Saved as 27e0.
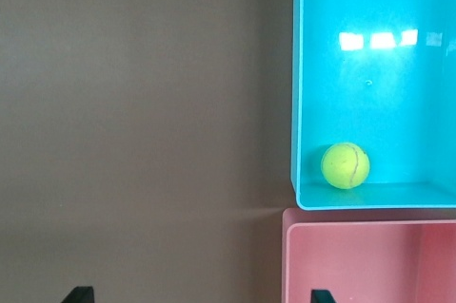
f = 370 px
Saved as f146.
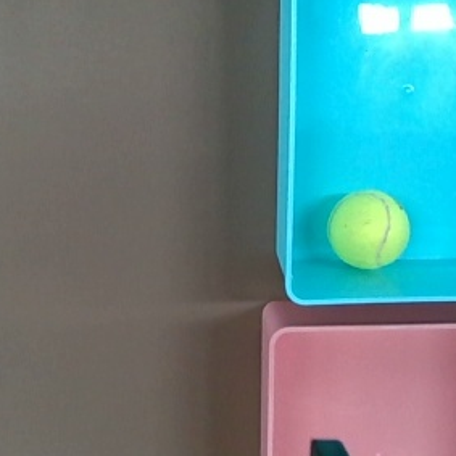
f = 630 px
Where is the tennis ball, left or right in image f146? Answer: right
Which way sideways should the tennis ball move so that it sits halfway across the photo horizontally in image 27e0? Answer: left
